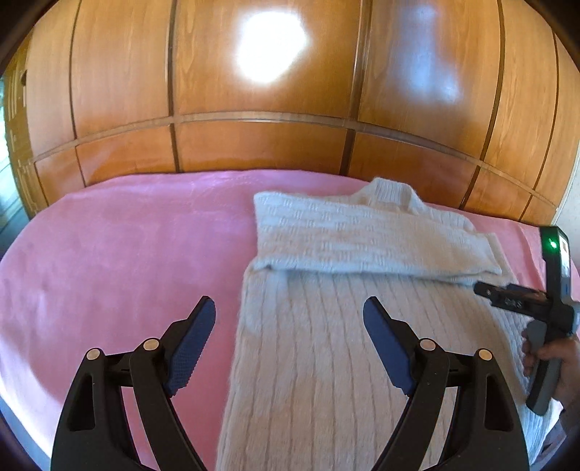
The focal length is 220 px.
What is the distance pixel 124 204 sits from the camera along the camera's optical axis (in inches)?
13.32

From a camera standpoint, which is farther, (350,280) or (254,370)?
(350,280)

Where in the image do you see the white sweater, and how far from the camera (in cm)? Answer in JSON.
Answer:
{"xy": [326, 326], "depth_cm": 20.4}

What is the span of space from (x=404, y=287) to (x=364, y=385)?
13.4cm

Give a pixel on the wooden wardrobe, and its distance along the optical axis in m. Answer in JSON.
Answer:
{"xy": [254, 145], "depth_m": 0.442}

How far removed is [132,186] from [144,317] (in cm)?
34.4

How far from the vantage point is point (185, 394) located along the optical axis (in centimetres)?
14.5

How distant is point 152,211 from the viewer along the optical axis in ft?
1.072

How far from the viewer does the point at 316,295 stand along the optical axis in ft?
0.765

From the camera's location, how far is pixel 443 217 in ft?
1.119

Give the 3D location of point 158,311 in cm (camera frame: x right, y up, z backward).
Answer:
(-14.3, -7.8, -20.3)

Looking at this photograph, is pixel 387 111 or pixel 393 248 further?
pixel 387 111

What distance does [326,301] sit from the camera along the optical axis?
22.8 centimetres

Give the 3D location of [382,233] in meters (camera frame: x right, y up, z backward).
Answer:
(0.137, 0.010, -0.306)

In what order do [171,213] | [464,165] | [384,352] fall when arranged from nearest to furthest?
1. [384,352]
2. [171,213]
3. [464,165]

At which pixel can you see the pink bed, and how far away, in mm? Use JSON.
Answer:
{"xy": [109, 254], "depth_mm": 247}

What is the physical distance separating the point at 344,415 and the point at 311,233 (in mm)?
228

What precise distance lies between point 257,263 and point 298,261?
0.047 meters

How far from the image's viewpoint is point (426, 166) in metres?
0.445

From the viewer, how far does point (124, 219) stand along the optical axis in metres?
0.306
